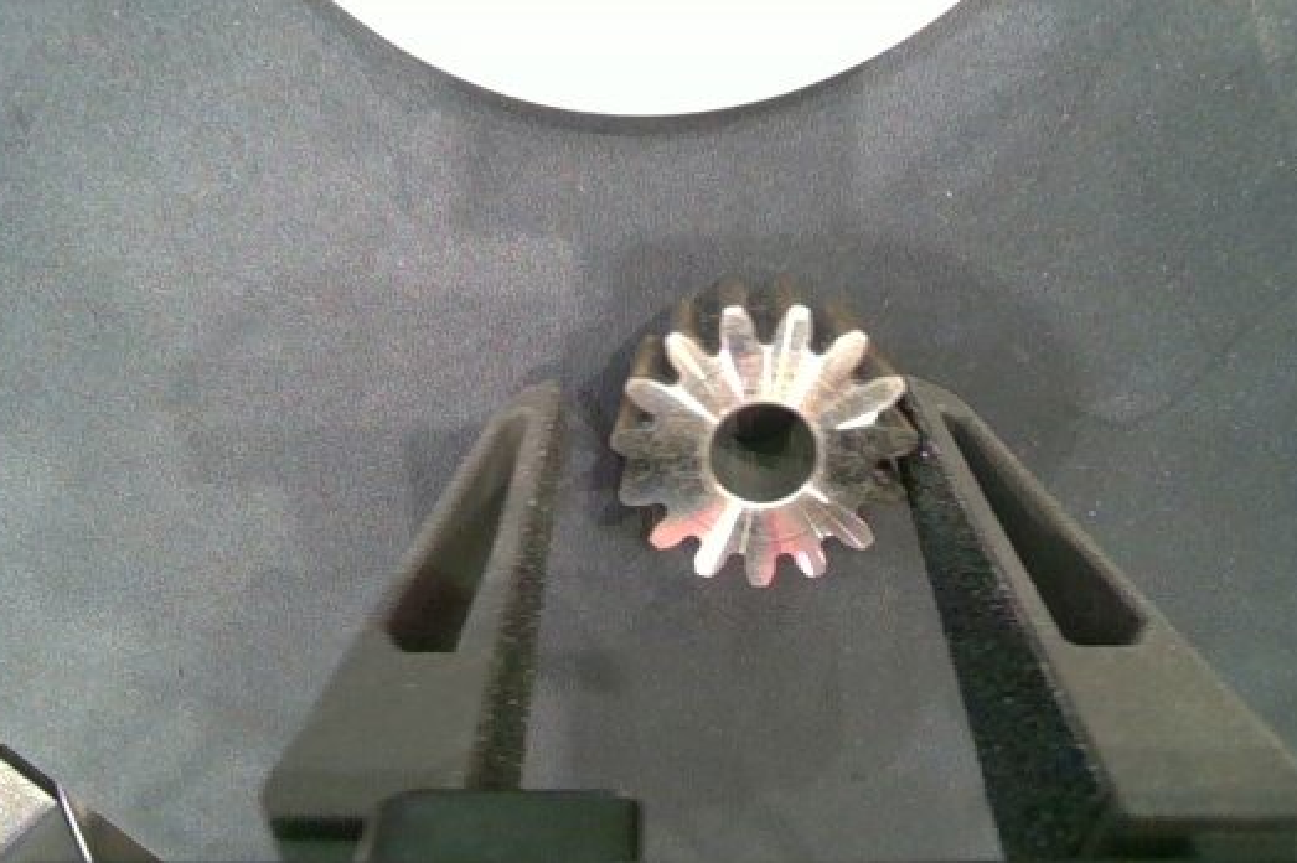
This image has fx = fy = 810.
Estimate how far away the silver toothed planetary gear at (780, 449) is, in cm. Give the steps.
Actual size ≈ 3.8 cm
Opposite edges: (635, 358), (864, 502)
Apparent size = √((864 − 635)² + (502 − 358)²) = 271 px
Depth = focal length × actual size ÷ apparent size = 810 × 3.8 ÷ 271 = 11.4 cm
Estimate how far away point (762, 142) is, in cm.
12.0
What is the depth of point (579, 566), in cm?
14.8
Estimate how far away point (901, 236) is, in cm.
12.4
